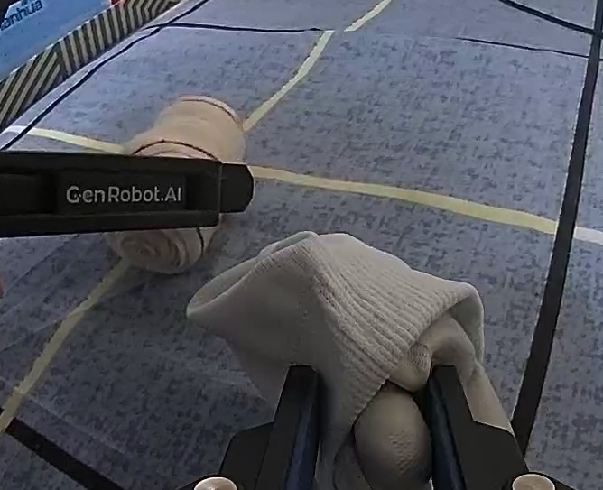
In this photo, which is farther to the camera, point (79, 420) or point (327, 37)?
point (327, 37)

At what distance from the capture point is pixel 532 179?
223mm

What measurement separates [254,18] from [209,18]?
4.2cm

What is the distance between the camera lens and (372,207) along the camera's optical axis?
22.7 cm

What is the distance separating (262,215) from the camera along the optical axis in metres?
0.237

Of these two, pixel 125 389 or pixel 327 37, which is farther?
pixel 327 37

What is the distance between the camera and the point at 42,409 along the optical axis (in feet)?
0.597

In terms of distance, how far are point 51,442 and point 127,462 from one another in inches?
1.30

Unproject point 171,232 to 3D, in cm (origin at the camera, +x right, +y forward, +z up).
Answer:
(-5.0, 20.7, 0.5)

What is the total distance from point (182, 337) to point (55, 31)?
333 millimetres

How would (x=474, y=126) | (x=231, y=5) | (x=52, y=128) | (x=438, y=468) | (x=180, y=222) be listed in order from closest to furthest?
1. (x=438, y=468)
2. (x=180, y=222)
3. (x=474, y=126)
4. (x=52, y=128)
5. (x=231, y=5)

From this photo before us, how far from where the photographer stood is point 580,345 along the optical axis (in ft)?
0.533

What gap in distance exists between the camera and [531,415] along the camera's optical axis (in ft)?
0.490

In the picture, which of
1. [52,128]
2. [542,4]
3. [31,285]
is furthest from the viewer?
[542,4]

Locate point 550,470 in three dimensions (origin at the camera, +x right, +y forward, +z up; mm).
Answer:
(68, 135, -64)

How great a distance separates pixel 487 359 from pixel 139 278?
13.8cm

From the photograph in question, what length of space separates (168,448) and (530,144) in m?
0.201

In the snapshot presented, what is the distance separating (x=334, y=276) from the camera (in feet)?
0.356

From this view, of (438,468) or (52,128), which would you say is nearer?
(438,468)

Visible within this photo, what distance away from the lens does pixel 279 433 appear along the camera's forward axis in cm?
9.0

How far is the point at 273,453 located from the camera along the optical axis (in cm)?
8.5

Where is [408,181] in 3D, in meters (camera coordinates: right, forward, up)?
(0.046, 0.236, 0.027)

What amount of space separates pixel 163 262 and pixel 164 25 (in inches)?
11.60
